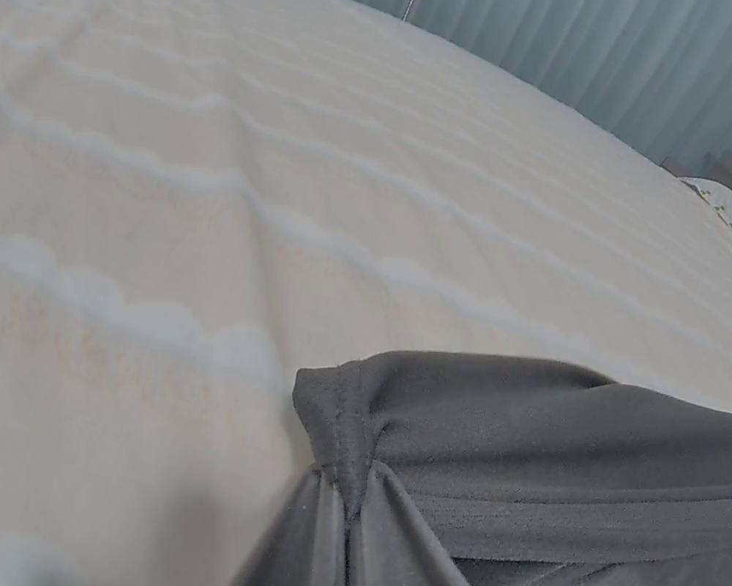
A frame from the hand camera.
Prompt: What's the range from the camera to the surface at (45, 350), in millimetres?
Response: The camera is 90 mm from the surface at (45, 350).

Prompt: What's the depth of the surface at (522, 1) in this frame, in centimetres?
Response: Maybe 112.8 cm.

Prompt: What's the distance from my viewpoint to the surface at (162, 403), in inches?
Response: Maybe 3.8 in.

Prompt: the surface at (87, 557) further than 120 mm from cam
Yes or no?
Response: No

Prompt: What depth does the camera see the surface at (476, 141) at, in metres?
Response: The camera is 0.362 m from the surface at (476, 141).

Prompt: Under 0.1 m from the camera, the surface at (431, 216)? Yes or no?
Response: No

